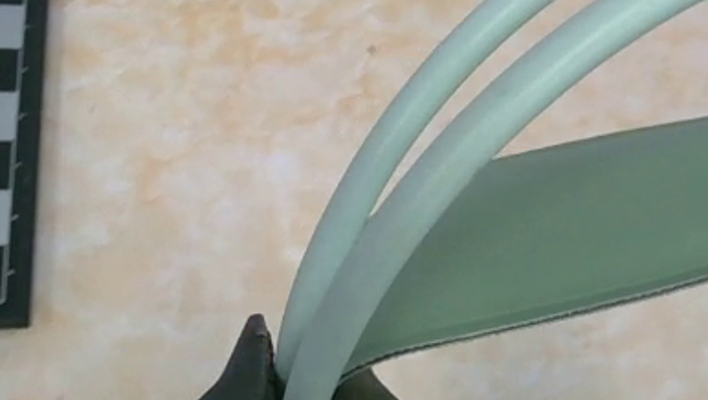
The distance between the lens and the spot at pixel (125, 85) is 540mm.
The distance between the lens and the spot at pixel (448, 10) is 633mm.
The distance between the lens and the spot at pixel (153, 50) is 559mm.
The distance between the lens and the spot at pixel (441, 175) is 93mm.
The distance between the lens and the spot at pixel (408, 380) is 484mm.
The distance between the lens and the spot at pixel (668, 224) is 103mm.
